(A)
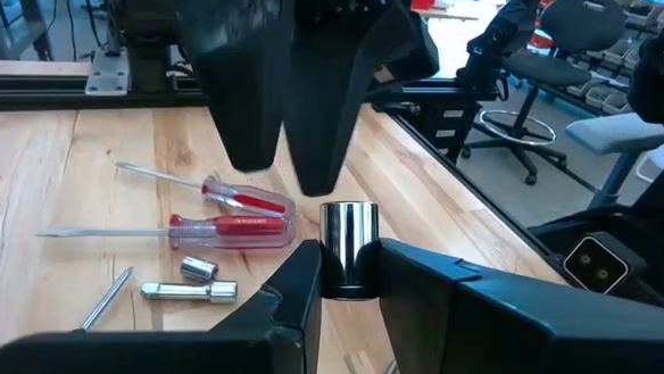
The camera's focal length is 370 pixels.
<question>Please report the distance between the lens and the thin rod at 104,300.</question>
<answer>10.3 in</answer>
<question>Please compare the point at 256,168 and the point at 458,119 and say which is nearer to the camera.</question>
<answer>The point at 256,168</answer>
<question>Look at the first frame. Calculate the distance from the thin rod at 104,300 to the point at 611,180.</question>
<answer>42.8 in</answer>
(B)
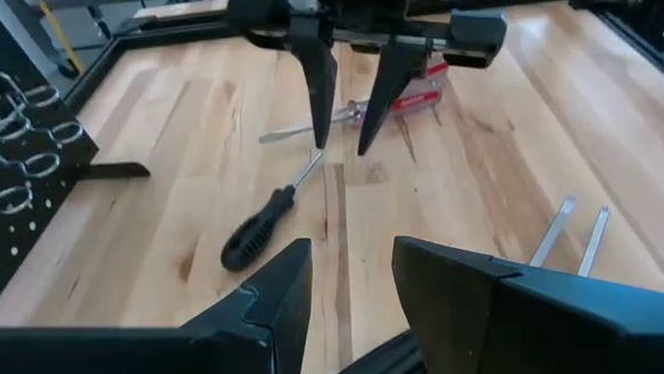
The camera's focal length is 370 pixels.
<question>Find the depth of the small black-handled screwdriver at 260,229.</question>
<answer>11.8 in</answer>
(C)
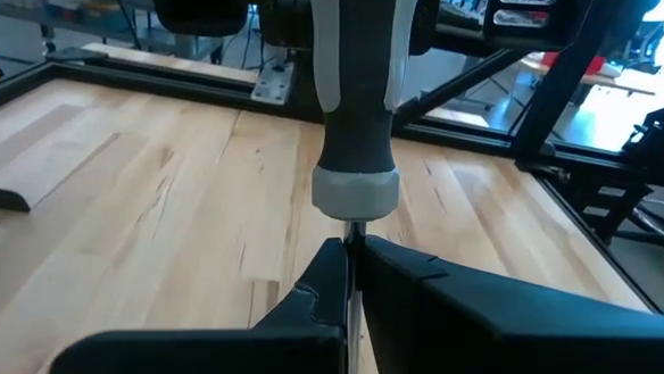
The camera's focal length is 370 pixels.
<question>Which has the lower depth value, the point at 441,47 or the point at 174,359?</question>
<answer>The point at 174,359</answer>
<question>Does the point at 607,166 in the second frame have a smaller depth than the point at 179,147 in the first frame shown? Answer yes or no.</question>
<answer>Yes</answer>
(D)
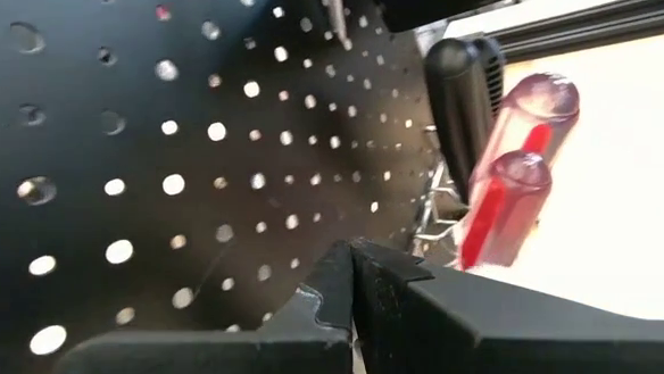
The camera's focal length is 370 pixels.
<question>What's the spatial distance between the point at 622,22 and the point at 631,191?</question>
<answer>10.5 in</answer>
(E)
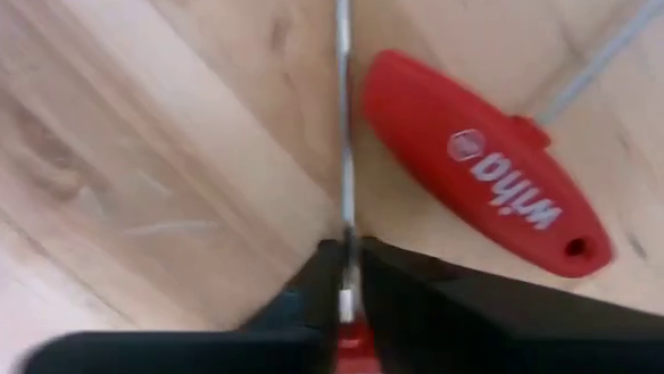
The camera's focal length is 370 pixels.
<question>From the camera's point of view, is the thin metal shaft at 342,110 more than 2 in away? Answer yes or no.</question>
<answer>Yes</answer>
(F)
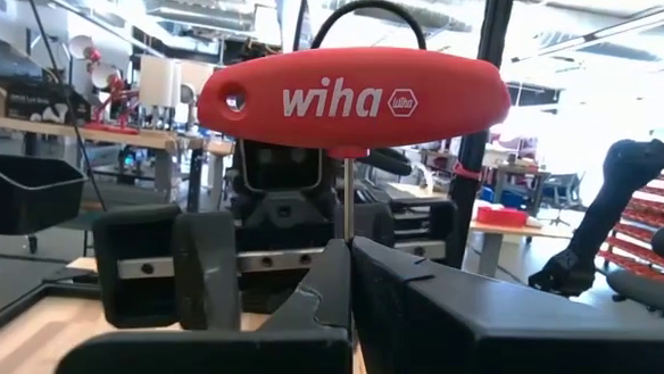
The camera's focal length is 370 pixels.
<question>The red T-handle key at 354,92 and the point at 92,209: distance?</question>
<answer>101.0 in</answer>
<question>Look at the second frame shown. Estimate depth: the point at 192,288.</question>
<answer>11.5 in</answer>
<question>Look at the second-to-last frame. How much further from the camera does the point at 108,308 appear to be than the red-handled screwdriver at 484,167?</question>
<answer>1.1 in</answer>
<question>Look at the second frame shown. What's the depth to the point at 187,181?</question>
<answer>14.9 in</answer>
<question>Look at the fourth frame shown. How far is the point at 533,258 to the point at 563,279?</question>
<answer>1.1 in</answer>
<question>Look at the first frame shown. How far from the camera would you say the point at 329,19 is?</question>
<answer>5.9 in</answer>
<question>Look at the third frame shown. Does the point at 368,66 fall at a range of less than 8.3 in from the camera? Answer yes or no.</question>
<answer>Yes</answer>
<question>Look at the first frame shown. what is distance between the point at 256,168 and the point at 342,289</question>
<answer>1.6 in</answer>
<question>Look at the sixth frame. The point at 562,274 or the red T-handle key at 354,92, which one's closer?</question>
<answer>The red T-handle key at 354,92</answer>
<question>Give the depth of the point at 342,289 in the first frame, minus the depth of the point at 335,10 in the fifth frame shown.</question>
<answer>0.9 in</answer>
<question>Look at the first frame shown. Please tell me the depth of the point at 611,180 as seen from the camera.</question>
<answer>36.3 in</answer>
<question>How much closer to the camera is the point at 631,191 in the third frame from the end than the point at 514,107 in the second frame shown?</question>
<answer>3.6 in</answer>
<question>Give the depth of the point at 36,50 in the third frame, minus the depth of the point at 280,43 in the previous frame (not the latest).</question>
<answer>94.9 in</answer>
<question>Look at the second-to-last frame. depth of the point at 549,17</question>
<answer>2.9 in</answer>
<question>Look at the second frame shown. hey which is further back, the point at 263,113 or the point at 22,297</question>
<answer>The point at 263,113</answer>
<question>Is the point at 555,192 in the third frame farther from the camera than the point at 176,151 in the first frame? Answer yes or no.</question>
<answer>Yes</answer>
